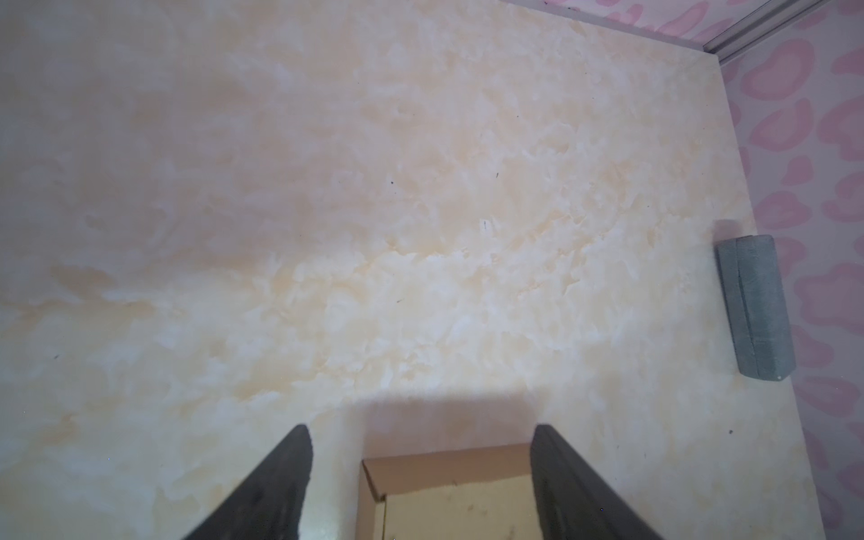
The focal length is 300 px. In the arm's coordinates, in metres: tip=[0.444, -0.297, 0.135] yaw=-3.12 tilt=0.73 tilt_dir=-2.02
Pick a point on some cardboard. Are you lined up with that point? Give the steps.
Cardboard: pixel (463, 493)
Where the gripper would land, going straight down: (349, 379)
Error right in the image: about 0.061 m
Error up in the image: about -0.058 m
Image right, in the arm's axes = (cos(yaw), sin(yaw)) = (cos(-3.12), sin(-3.12)) = (-1.000, -0.022)
Image up, in the arm's axes = (-sin(yaw), cos(yaw)) = (0.022, -1.000)
Move = error right * image right + error up * image up = 0.061 * (-1.000, -0.022) + (-0.058) * (0.022, -1.000) = (-0.062, 0.057) m
Goal = tip + move = (0.444, -0.297) + (-0.062, 0.057) = (0.382, -0.240) m
Length of the move = sqrt((-0.062)^2 + 0.057^2) = 0.084 m
Lined up (within 0.02 m)? 0.084 >= 0.02, so no
